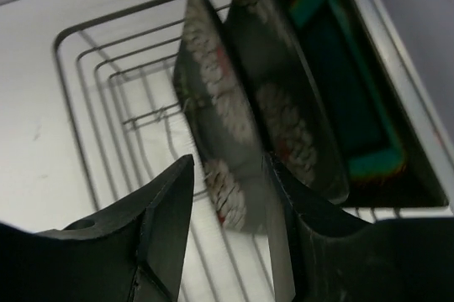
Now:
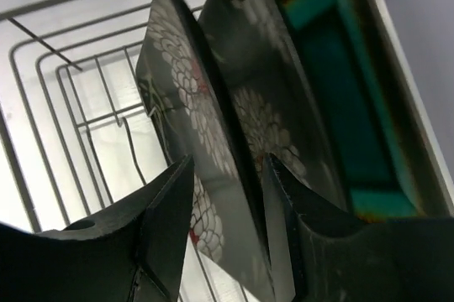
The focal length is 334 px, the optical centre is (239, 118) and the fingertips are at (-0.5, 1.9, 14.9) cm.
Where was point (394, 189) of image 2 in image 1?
[386, 146]
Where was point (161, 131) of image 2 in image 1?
[194, 127]
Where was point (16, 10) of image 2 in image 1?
[85, 24]
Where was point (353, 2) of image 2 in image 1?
out of view
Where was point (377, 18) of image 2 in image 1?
[358, 12]
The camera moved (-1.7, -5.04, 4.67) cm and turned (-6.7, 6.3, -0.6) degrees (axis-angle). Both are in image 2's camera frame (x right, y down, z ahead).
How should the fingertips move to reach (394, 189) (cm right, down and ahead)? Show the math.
Match in image 1: (386, 146)
Lens distortion: small
Without the rotation = (386, 146) rotated by (6.7, -6.3, 0.6) degrees = (344, 108)
Disparity in y = 108 - 189 = -81 px
Pixels from centre = 108 - 118 = -10 px
Depth = (focal length · move down - pixels from centre · move ahead) / disparity = (334 · (-5.04) - (-10) · 4.67) / (-81) = (-1683.36 - (-46.7)) / (-81) = -1636.66 / (-81) = 20.2 cm
Right of the camera = (x - centre x) · depth / focal length = (394 - 239) · 20.2 / 334 = 9.4 cm
Down from the camera = (y - centre y) · depth / focal length = (189 - 118) · 20.2 / 334 = 4.3 cm
Offset = (right, down, depth) - fingertips = (9.4, 4.3, 20.2) - (-0.5, 1.9, 14.9) = (9.9, 2.4, 5.3) cm
Would closing now pinch that exact spot? no
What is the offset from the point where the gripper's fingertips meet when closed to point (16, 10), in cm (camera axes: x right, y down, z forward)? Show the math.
Match in image 1: (85, 24)
Lens distortion: small
Without the rotation = (85, 24) rotated by (6.7, -6.3, 0.6) degrees = (31, -29)
Disparity in y = -29 - 10 = -39 px
Pixels from centre = -29 - 118 = -147 px
Depth = (focal length · move down - pixels from centre · move ahead) / disparity = (334 · (-5.04) - (-147) · 4.67) / (-39) = (-1683.36 - (-686.49)) / (-39) = -996.87 / (-39) = 25.6 cm
Right of the camera ≈ -17.4 cm
Down from the camera ≈ -8.4 cm
Offset = (right, down, depth) - fingertips = (-17.4, -8.4, 25.6) - (-0.5, 1.9, 14.9) = (-16.9, -10.3, 10.7) cm
Would closing now pinch that exact spot? no
